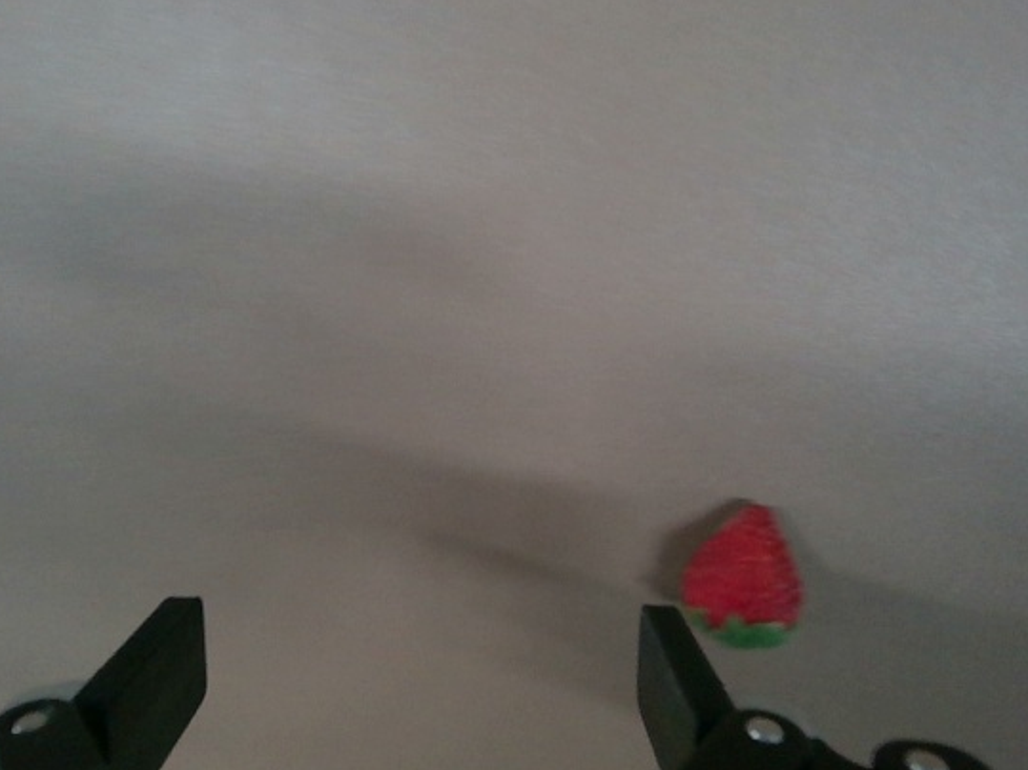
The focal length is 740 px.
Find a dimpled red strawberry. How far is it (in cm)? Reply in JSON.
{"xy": [740, 578], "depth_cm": 19.5}
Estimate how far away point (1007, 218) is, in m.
0.181
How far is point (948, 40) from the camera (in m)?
0.176
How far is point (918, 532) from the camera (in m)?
0.197
